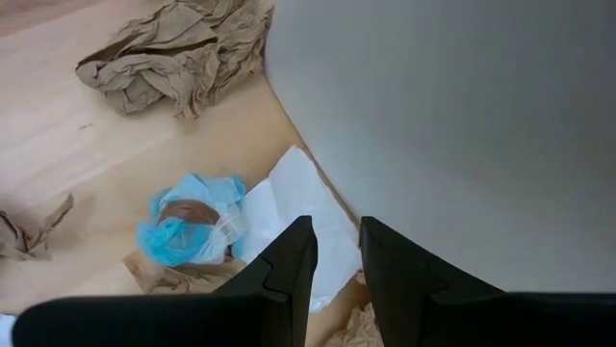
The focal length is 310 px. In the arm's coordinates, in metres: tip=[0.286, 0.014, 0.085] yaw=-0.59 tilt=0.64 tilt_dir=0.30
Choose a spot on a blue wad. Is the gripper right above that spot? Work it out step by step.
Blue wad: pixel (188, 234)
Spot straight below the gripper: (270, 227)
Error right in the picture ≈ -0.046 m
Error up in the picture ≈ -0.003 m
Picture right, in the arm's axes = (cos(yaw), sin(yaw)) = (cos(-0.59), sin(-0.59)) = (0.831, -0.556)
Picture up, in the arm's axes = (-sin(yaw), cos(yaw)) = (0.556, 0.831)
Move = error right × picture right + error up × picture up = -0.046 × (0.831, -0.556) + (-0.003) × (0.556, 0.831) = (-0.040, 0.023) m
Goal = tip + move = (0.286, 0.014) + (-0.040, 0.023) = (0.246, 0.037) m
Length of the move = √((-0.040)² + 0.023²) = 0.046 m
Lined up (within 0.02 m)? 0.046 ≥ 0.02, so no
